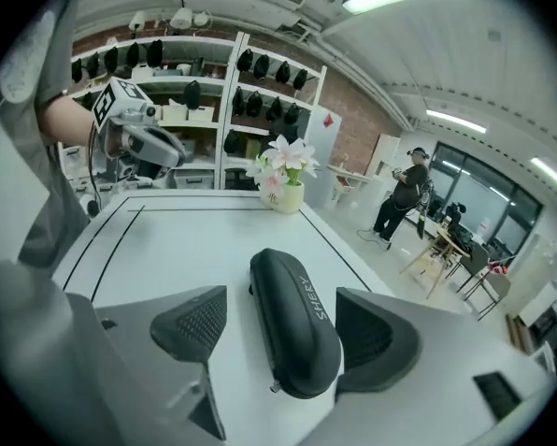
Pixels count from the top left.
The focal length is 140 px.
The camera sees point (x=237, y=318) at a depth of 5.9 in.
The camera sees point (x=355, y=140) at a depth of 104.2 in.
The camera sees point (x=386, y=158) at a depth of 109.1 in.
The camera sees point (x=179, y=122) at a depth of 39.1 in.
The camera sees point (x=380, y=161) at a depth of 115.6 in.
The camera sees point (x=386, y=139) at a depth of 104.2 in.
